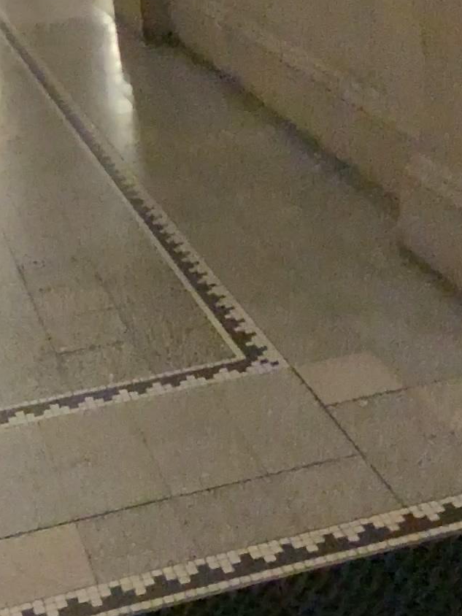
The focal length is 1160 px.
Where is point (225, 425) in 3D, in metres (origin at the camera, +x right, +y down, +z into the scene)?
(-0.01, 0.25, 2.45)

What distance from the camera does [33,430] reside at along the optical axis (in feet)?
8.13

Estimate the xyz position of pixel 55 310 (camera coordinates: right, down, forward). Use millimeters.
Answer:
(-459, 7, 3015)

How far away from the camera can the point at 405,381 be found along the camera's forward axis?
2569mm

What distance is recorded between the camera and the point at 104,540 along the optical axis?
2.12 metres

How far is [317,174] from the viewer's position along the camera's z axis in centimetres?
381

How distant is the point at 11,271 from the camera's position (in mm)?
3249

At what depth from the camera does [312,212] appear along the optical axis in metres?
3.52

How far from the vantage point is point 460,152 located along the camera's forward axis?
114 inches

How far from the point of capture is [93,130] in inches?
171

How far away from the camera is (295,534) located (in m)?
2.10

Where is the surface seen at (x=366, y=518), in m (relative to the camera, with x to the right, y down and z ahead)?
(0.25, 0.39, 2.12)
